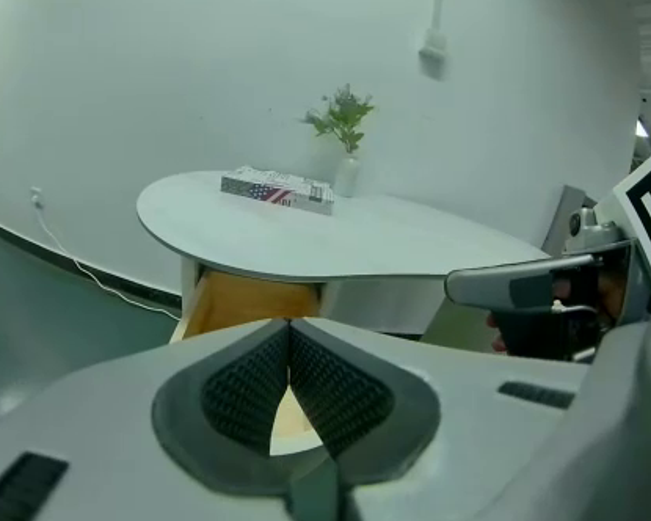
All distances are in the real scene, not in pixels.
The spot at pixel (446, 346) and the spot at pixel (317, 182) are 67 centimetres apart.
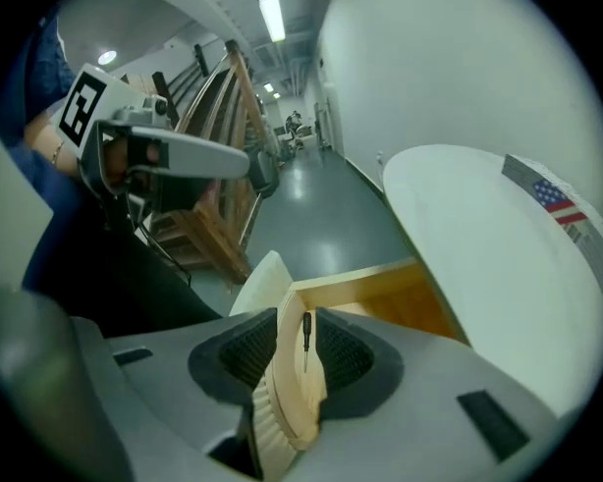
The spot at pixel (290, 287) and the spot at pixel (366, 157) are 176 centimetres apart.
